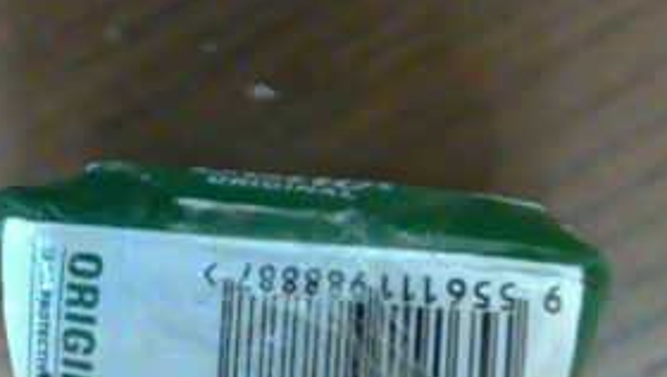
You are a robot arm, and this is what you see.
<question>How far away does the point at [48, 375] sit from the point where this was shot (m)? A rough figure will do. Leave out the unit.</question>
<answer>0.07</answer>
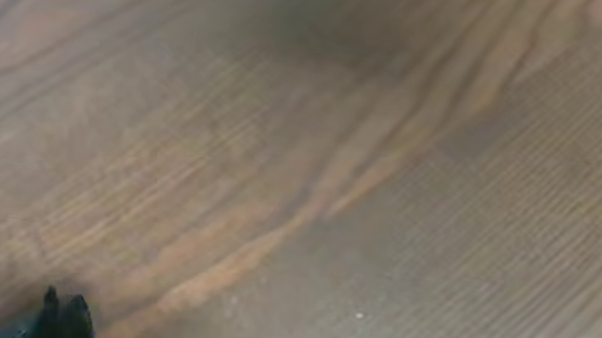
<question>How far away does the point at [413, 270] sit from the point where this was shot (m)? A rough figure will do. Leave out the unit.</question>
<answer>0.37</answer>
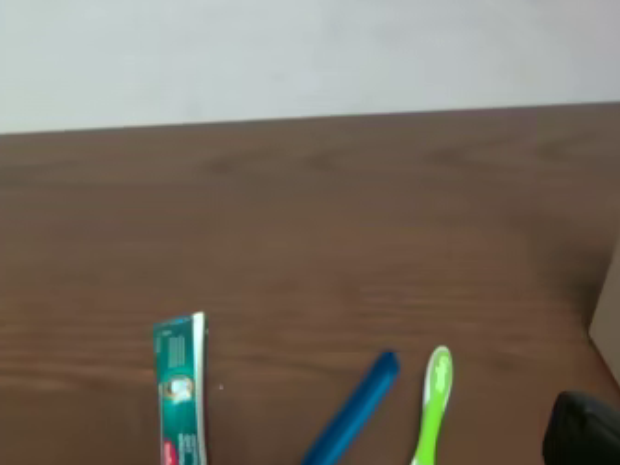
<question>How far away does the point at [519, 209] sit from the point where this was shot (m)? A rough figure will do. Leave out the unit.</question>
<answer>0.47</answer>
